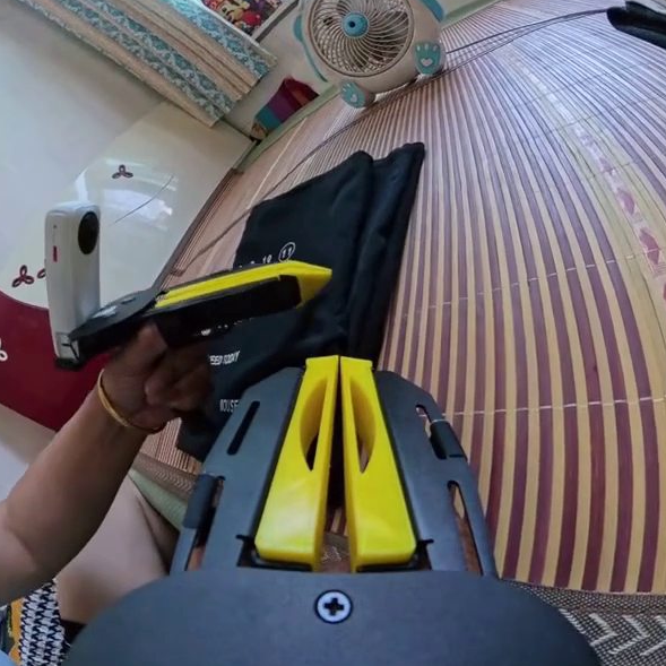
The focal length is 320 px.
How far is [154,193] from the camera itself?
76.93 inches

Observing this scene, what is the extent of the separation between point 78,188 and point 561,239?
2.520 metres

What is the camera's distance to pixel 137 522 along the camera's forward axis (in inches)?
25.77

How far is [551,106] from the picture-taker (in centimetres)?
32.6

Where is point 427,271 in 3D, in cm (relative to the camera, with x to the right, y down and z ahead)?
(10.7, -7.0, 34.9)

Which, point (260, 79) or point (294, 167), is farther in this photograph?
point (260, 79)

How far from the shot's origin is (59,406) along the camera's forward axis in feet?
4.344

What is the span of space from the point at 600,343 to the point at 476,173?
0.291 metres

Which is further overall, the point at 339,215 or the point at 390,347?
the point at 339,215

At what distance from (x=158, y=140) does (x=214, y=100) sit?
1.952 ft

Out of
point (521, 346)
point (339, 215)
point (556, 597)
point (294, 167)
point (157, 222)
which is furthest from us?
point (157, 222)

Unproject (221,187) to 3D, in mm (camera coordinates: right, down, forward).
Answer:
(-881, -1165, 2319)

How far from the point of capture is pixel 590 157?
0.248 meters

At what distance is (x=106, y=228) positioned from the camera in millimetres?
1693

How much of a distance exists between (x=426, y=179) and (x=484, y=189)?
0.124 m

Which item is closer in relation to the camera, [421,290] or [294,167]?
[421,290]

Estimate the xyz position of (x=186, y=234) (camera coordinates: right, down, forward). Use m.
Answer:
(-1.014, -0.694, 2.037)

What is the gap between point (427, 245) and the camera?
371 millimetres

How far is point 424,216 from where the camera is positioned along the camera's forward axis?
40.6 centimetres

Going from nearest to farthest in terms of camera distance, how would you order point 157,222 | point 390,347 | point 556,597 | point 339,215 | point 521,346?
point 556,597 < point 521,346 < point 390,347 < point 339,215 < point 157,222

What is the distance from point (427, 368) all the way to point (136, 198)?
2344 mm

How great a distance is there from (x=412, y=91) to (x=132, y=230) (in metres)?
1.848

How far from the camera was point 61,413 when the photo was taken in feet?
4.340
